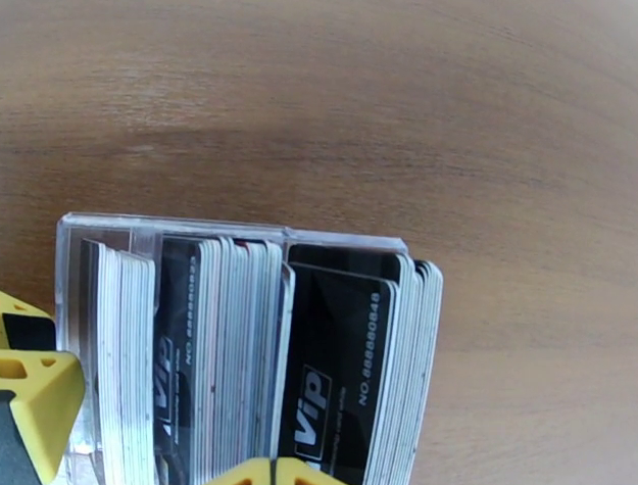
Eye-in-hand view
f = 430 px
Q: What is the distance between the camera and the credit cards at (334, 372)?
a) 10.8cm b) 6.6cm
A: a
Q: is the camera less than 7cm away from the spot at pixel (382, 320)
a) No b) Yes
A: a
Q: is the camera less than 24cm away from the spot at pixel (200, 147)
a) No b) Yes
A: b
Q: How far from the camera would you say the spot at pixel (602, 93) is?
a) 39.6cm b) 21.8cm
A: b
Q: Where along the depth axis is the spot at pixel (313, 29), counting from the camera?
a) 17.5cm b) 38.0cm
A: a
